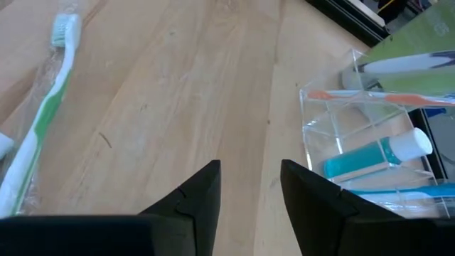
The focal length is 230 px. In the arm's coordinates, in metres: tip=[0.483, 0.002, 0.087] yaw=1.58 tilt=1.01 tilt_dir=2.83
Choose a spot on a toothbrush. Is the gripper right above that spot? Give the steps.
Toothbrush: at (65, 38)
Spot straight below the gripper: (193, 207)
Error right in the image ≈ -0.115 m
Error up in the image ≈ 0.104 m
Image right, in the arm's axes = (cos(yaw), sin(yaw)) = (cos(1.58), sin(1.58)) = (-0.009, 1.000)
Image up, in the arm's axes = (-sin(yaw), cos(yaw)) = (-1.000, -0.009)
Move = error right × image right + error up × image up = -0.115 × (-0.009, 1.000) + 0.104 × (-1.000, -0.009) = (-0.103, -0.116) m
Target = tip + move = (0.483, 0.002) + (-0.103, -0.116) = (0.380, -0.114) m
Length of the move = √((-0.103)² + (-0.116)²) = 0.155 m
Lined up (within 0.02 m)? 0.155 ≥ 0.02, so no
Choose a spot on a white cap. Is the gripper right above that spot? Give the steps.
White cap: at (411, 146)
Spot straight below the gripper: (193, 207)
Error right in the image ≈ 0.143 m
Error up in the image ≈ 0.042 m
Image right, in the arm's axes = (cos(yaw), sin(yaw)) = (cos(1.58), sin(1.58)) = (-0.009, 1.000)
Image up, in the arm's axes = (-sin(yaw), cos(yaw)) = (-1.000, -0.009)
Move = error right × image right + error up × image up = 0.143 × (-0.009, 1.000) + 0.042 × (-1.000, -0.009) = (-0.043, 0.143) m
Target = tip + move = (0.483, 0.002) + (-0.043, 0.143) = (0.440, 0.145) m
Length of the move = √((-0.043)² + 0.143²) = 0.149 m
Lined up (within 0.02 m)? 0.149 ≥ 0.02, so no
